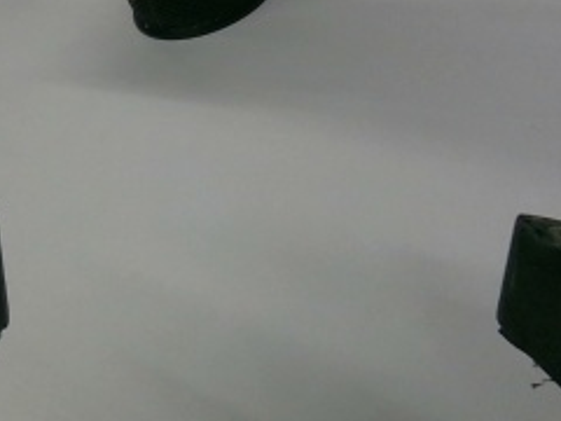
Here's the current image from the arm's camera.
In camera coordinates, the spot at column 220, row 183 has a depth of 188 millimeters.
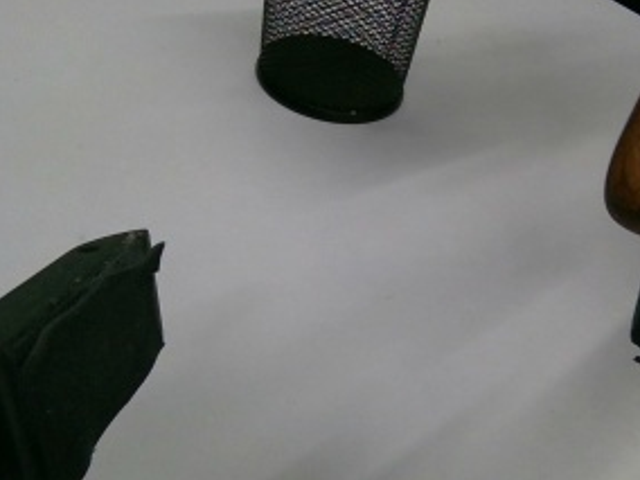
In camera coordinates, the spot at column 386, row 278 has a depth of 187 millimeters.
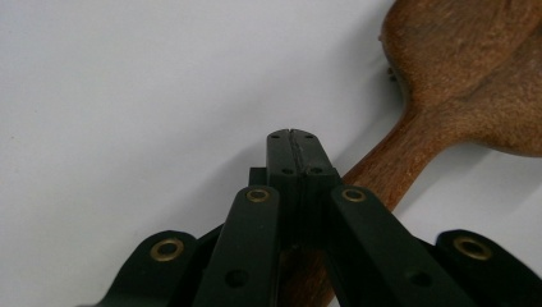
In camera coordinates, the spot at column 60, row 193 has a depth of 116 millimeters.
